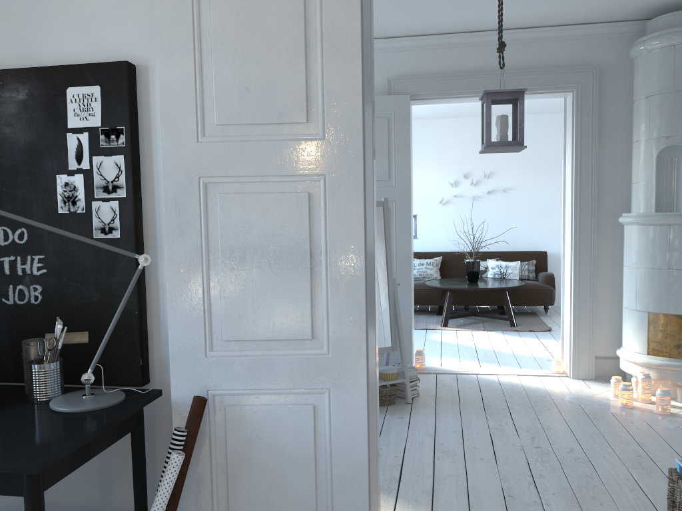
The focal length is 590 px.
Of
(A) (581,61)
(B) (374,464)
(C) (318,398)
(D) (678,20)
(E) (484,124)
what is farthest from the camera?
(A) (581,61)

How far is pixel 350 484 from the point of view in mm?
2024

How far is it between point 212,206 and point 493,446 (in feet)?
7.87

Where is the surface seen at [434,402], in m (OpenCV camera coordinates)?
(0.68, 0.99, 4.29)

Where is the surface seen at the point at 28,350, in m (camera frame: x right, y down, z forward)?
(-1.07, 0.29, 2.03)

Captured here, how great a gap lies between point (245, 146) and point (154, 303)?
692mm

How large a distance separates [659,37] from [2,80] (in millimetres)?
4061

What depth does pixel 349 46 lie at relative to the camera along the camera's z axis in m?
1.91

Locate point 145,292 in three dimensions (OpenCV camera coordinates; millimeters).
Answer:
(-722, 96, 2181)

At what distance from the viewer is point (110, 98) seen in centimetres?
209

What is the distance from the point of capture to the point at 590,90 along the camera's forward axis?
15.2 ft

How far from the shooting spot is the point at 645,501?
108 inches

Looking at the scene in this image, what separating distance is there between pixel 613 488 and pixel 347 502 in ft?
5.23

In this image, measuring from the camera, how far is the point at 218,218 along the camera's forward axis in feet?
6.42

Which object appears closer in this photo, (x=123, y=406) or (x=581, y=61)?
(x=123, y=406)

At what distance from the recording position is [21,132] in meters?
2.15

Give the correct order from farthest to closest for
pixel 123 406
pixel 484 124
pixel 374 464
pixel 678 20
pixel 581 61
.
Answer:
1. pixel 581 61
2. pixel 678 20
3. pixel 484 124
4. pixel 374 464
5. pixel 123 406

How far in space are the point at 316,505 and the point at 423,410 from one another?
2.18 meters

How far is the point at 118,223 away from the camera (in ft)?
6.95

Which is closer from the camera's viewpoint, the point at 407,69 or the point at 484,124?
the point at 484,124

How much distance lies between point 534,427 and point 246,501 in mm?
2311

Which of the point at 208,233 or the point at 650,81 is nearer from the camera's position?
the point at 208,233

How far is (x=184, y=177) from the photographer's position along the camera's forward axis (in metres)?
1.95
